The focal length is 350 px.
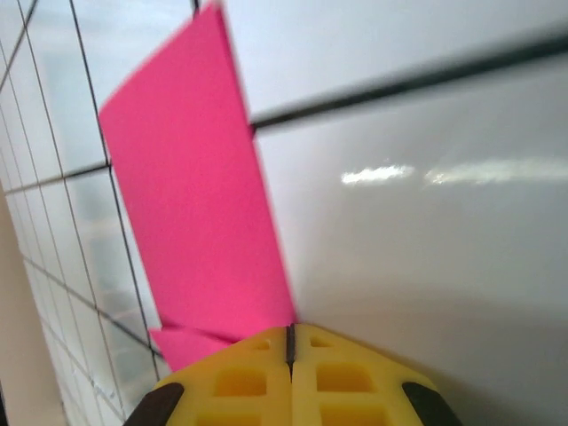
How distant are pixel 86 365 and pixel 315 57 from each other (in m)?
0.395

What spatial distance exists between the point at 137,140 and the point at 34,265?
1.492 ft

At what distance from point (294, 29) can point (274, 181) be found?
34 millimetres

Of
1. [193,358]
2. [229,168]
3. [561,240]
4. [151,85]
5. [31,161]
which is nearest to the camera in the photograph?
[561,240]

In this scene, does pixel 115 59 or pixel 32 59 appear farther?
pixel 32 59

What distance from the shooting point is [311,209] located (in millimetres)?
82

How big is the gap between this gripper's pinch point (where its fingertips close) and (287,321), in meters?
0.007

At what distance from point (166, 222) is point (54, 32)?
138 millimetres

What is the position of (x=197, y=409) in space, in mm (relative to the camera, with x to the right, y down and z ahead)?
(-14, 32, 58)

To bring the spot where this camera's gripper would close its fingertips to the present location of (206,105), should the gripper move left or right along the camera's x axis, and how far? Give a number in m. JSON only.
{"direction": "left", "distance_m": 0.024}

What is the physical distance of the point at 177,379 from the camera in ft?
0.217

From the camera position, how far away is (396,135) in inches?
2.47

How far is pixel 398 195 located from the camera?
65 millimetres

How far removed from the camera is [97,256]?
0.227 m

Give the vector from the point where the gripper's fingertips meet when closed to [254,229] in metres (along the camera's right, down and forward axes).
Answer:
(-0.010, -0.031, 0.006)

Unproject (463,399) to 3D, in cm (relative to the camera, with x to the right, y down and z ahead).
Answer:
(3.4, 3.4, 6.5)

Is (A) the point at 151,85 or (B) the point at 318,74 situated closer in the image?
(B) the point at 318,74

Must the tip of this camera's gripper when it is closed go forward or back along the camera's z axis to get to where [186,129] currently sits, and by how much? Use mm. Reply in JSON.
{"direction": "forward", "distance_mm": 18}

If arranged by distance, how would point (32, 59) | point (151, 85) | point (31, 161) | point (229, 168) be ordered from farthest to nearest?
1. point (31, 161)
2. point (32, 59)
3. point (151, 85)
4. point (229, 168)

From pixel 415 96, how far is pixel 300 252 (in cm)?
4.5

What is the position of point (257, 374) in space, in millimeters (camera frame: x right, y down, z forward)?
(-5, 32, 71)

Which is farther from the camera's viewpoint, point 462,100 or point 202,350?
point 202,350

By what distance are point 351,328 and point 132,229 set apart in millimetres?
115

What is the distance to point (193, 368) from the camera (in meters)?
0.069

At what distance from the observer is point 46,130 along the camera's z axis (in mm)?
251

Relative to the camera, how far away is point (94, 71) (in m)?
0.159

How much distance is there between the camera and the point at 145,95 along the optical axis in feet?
0.410
